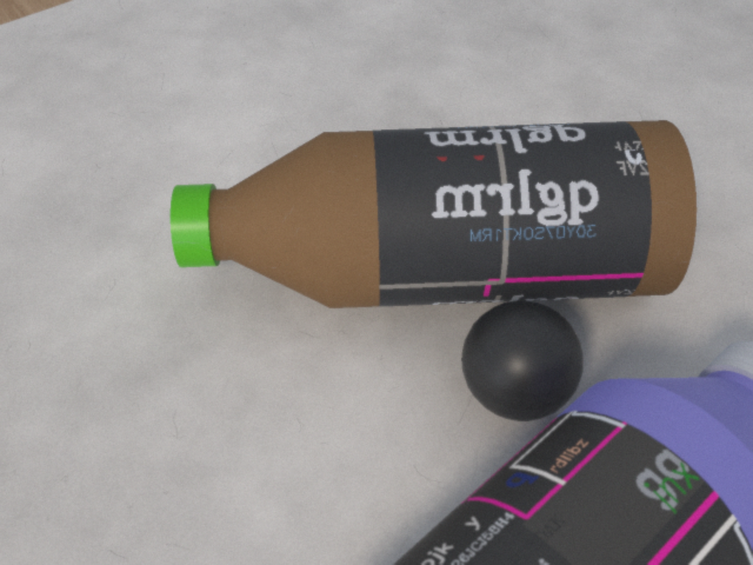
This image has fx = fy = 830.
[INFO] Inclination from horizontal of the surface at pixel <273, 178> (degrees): 29
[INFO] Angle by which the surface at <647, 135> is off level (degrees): 6
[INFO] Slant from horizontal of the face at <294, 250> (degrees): 69
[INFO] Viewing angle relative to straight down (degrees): 41
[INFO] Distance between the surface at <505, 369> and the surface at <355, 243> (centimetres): 6.3
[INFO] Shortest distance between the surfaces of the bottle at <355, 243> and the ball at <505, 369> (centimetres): 0.6
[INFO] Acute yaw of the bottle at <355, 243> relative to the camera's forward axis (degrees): 88
